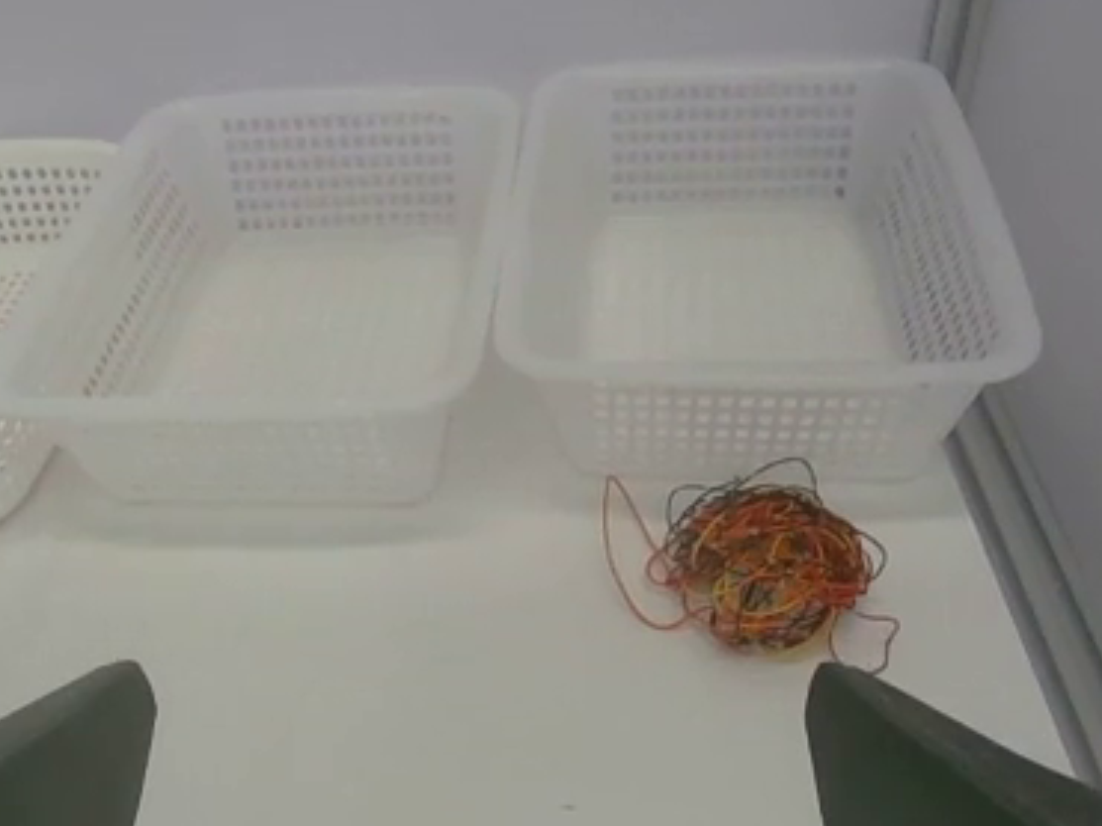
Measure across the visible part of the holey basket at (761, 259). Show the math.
True span ~ 27.1 cm
Opposite edges: (505, 275), (1016, 267)
Apparent span = sqrt((1016 - 505)**2 + (275 - 267)**2) = 511 px
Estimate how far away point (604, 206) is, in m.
0.854
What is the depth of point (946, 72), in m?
0.816
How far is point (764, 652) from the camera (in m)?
0.585
